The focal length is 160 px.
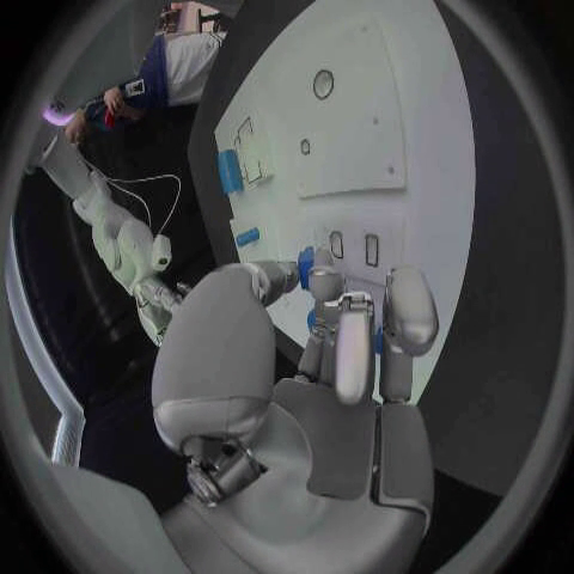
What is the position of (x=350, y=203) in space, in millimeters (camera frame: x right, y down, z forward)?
(56, -61, 133)

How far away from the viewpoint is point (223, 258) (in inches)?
21.82

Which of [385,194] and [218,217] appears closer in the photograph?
[385,194]

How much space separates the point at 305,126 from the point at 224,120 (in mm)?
206

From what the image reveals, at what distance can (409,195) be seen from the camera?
0.304ft

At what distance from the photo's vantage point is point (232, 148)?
22.5 cm

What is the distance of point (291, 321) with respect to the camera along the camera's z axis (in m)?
0.32

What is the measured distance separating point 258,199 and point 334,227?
140 mm

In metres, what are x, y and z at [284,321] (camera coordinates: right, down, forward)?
(-0.012, 0.057, 0.344)

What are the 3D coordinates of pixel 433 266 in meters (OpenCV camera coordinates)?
(0.112, -0.014, 0.096)

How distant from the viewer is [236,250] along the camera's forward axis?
0.41 meters

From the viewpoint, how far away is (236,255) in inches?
16.83

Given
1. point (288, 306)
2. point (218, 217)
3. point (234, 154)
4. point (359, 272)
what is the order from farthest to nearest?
point (218, 217) > point (288, 306) > point (234, 154) > point (359, 272)

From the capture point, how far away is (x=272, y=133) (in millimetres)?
156

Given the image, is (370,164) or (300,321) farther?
(300,321)

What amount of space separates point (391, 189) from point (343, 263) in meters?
0.07

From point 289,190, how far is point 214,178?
288 mm

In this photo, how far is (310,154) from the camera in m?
0.14

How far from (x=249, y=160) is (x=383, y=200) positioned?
0.17 meters

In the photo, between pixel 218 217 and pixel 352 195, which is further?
pixel 218 217

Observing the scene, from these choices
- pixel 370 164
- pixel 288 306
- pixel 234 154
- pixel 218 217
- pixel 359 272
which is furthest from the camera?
pixel 218 217

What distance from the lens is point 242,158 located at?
0.21 m

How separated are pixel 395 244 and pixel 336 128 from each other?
0.293 ft
